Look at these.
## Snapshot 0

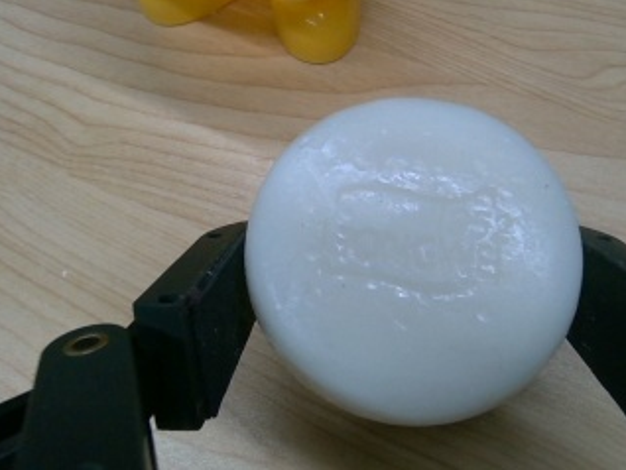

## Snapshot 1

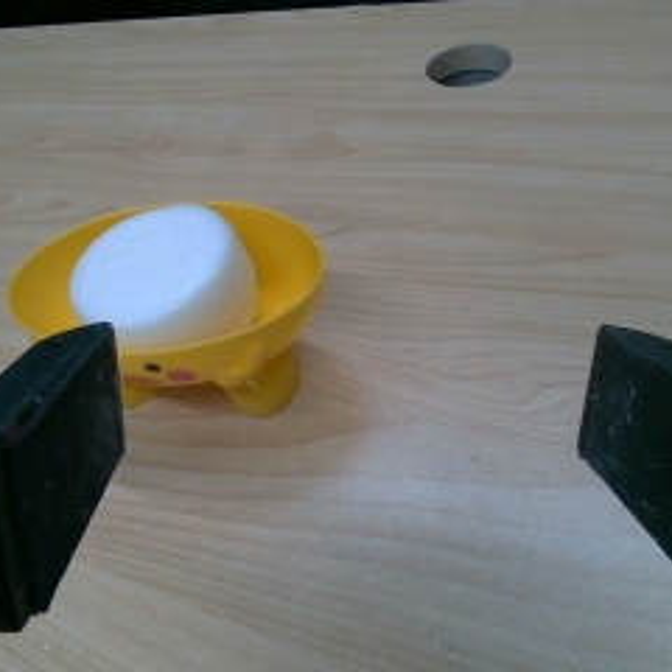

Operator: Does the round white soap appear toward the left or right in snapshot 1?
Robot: Left
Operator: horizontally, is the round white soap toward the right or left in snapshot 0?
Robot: Right
